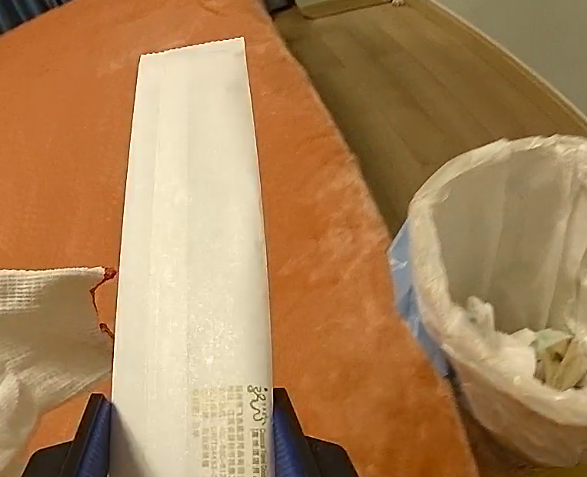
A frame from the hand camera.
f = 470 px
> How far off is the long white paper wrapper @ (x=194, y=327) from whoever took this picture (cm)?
11.9
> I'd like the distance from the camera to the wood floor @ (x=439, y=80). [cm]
142.6
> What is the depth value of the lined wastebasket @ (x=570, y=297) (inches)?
17.0
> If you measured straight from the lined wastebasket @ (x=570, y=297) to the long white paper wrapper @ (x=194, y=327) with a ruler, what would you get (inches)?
17.5
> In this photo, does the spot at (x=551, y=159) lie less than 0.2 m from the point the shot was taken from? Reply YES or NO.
NO
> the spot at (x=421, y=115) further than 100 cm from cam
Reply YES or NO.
YES
